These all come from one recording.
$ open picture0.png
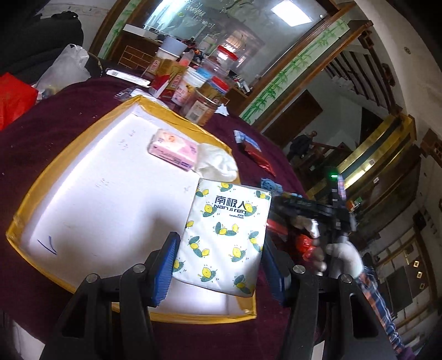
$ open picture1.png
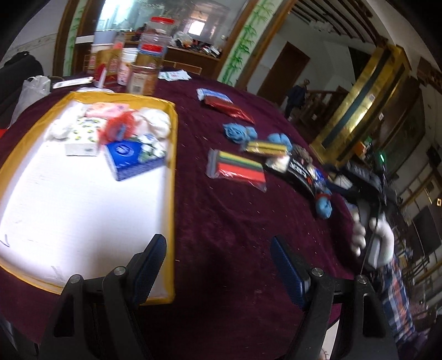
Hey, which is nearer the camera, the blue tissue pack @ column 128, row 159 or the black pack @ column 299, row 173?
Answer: blue tissue pack
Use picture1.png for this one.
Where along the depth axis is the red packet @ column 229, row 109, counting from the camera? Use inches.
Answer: 17.1
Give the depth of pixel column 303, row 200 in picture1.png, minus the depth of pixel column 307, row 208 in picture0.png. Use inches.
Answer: 2.1
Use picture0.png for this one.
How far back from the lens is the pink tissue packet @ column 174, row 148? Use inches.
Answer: 9.8
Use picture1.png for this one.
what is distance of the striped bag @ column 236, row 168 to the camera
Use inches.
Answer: 10.4
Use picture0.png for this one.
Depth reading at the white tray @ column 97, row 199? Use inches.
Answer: 5.8
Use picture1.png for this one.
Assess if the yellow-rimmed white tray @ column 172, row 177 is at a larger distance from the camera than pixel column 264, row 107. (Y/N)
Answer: N
